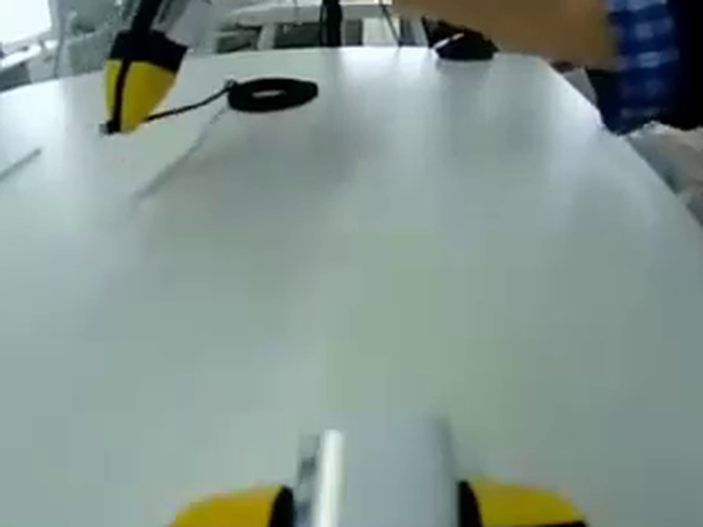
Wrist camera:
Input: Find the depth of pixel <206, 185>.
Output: 297 mm
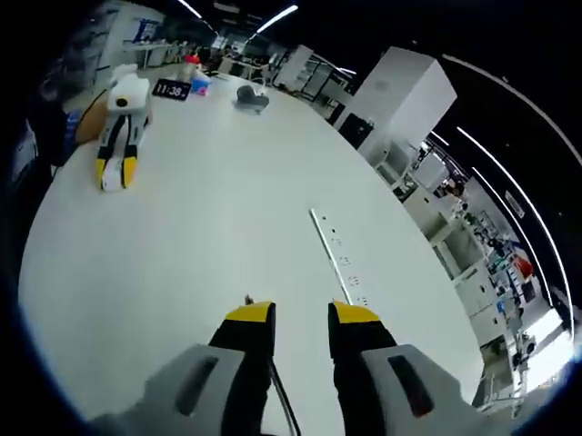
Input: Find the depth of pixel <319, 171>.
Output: 596 mm
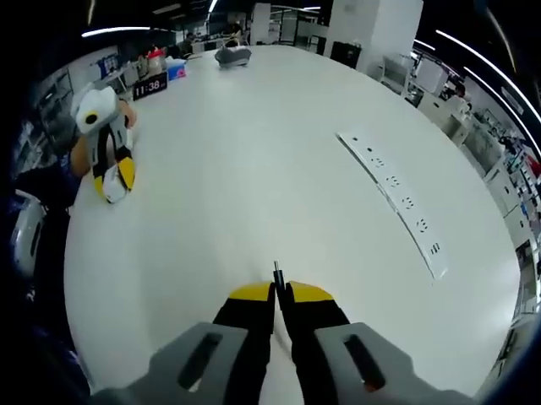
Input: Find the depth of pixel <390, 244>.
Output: 191 mm
